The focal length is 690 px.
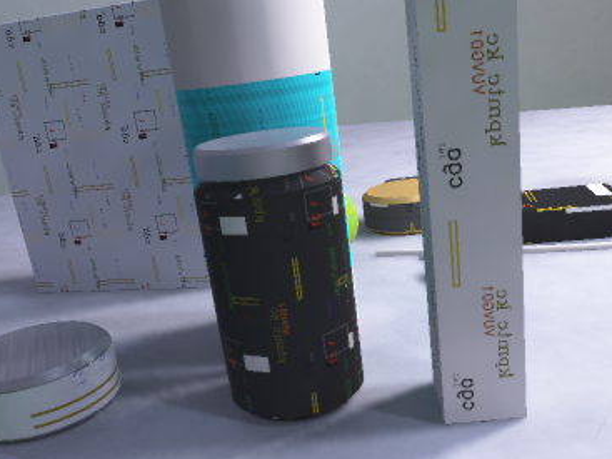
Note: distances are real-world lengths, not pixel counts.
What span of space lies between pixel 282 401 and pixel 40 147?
1.098 ft

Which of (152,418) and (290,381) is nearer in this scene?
(290,381)

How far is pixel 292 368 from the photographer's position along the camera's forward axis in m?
0.31

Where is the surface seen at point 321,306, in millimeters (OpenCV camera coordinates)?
(7, 35, 308)

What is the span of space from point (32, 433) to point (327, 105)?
22.8 centimetres

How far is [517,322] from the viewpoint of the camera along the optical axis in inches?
11.39

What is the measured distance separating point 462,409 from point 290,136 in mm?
144

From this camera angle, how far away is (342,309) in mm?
318

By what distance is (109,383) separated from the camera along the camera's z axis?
362 mm

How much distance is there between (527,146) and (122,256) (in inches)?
24.81

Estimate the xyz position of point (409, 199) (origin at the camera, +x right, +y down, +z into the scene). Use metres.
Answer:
(0.090, -0.025, 0.600)

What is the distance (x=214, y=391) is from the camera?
36.6 cm

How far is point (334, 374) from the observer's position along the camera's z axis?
0.32m

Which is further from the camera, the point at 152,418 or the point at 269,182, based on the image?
the point at 152,418

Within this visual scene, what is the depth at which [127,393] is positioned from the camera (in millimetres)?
378

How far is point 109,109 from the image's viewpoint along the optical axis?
520 millimetres
